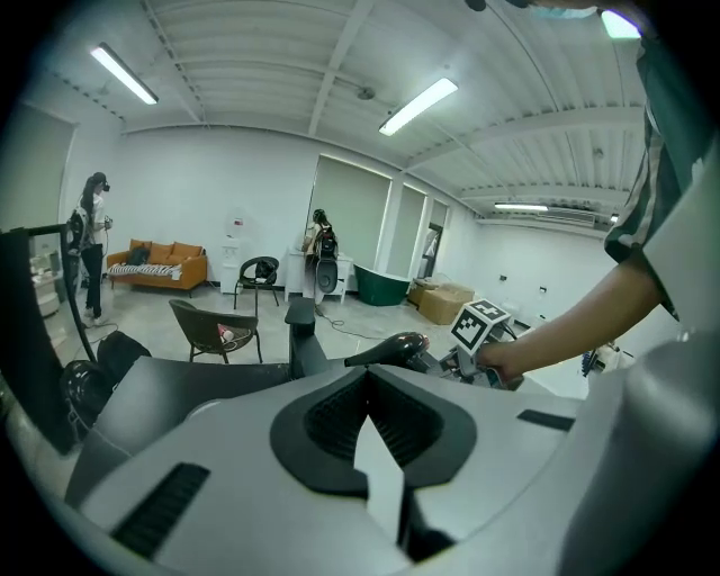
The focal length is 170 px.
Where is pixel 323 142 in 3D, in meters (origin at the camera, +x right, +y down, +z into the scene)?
(-0.650, -2.521, 2.416)

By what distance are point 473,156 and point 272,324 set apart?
149.63 inches

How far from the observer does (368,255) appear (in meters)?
3.40

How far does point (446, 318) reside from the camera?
263.7 cm

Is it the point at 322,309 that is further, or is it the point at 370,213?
the point at 370,213

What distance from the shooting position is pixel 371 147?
97.52 inches

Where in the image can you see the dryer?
(387, 351)

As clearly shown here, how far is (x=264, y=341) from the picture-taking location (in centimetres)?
149.9

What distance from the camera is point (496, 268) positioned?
386.6 cm

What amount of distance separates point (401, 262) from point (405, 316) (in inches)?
56.35

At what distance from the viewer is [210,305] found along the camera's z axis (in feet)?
5.86

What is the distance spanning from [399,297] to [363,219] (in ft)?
5.43

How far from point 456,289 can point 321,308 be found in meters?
2.37

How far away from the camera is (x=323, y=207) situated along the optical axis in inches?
109.81

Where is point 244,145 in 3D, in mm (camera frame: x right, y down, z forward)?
(-1868, -2263, 1942)

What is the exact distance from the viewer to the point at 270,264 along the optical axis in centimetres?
200.3

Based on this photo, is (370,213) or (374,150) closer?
(374,150)

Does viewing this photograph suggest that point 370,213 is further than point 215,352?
Yes
